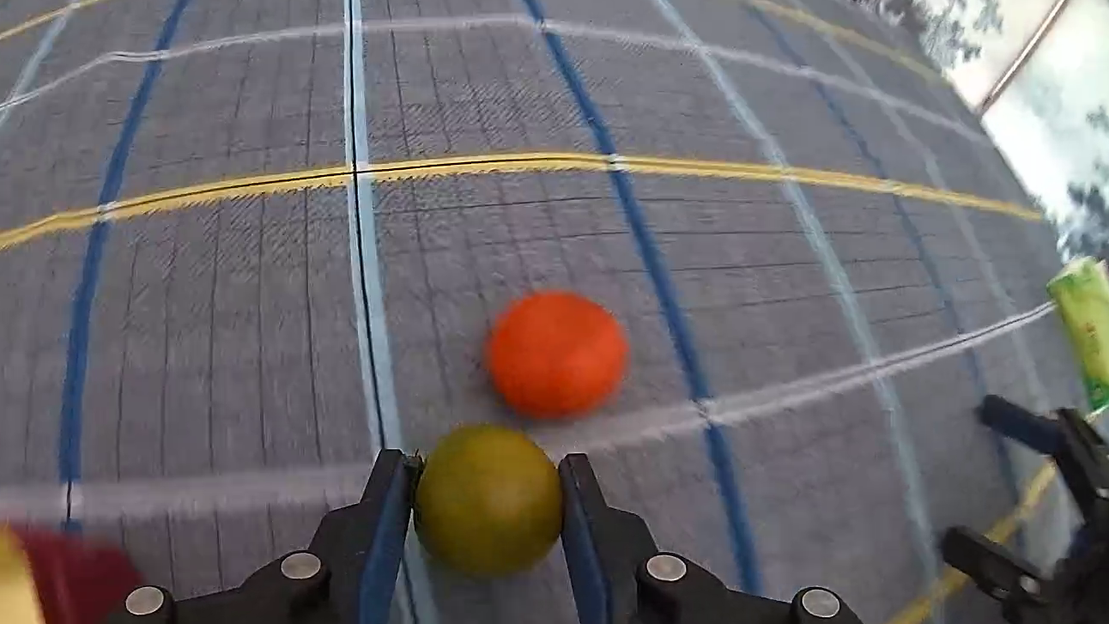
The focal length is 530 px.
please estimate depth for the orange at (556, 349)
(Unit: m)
0.136 meters.

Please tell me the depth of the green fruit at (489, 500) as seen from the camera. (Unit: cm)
9.8 centimeters.

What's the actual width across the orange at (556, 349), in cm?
3.9 centimeters.

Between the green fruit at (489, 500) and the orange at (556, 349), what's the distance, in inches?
2.0 inches.

